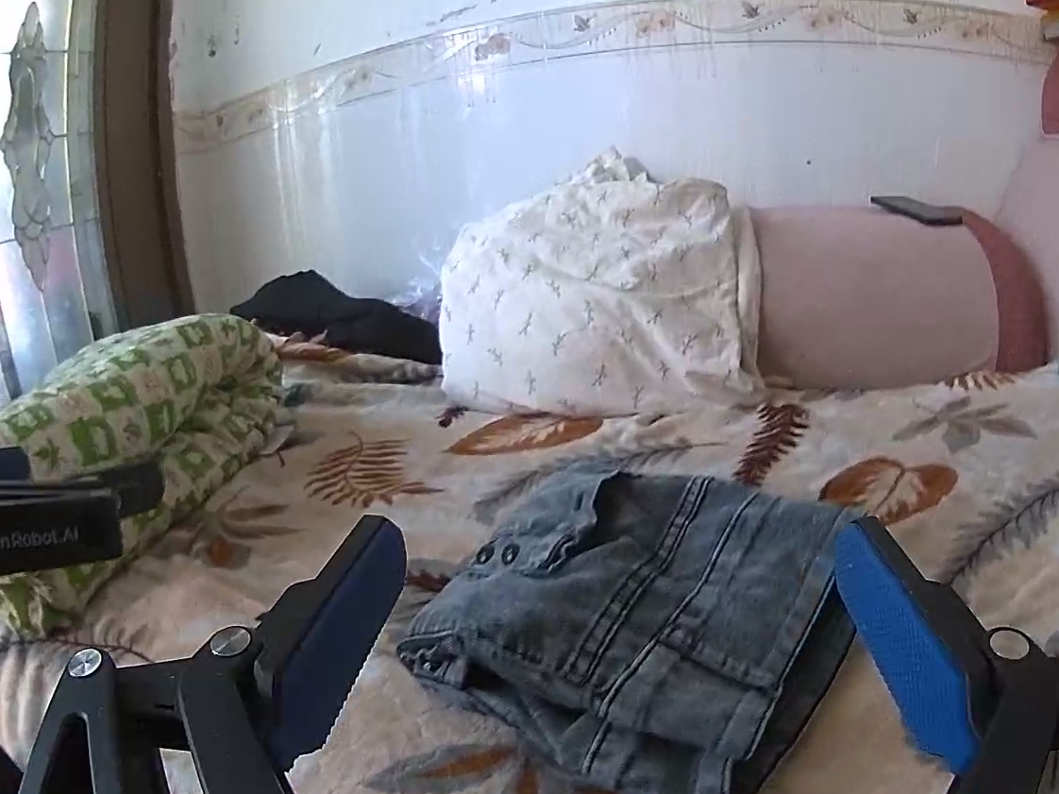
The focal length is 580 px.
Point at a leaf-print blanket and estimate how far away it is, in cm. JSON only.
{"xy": [1014, 495], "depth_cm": 39.6}
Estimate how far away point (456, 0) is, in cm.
94.0
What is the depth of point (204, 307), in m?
1.174
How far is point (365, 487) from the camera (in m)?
0.516
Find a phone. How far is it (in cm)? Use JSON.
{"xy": [899, 205], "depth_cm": 82.7}
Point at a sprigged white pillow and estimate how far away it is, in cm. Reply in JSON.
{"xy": [610, 295], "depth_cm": 65.4}
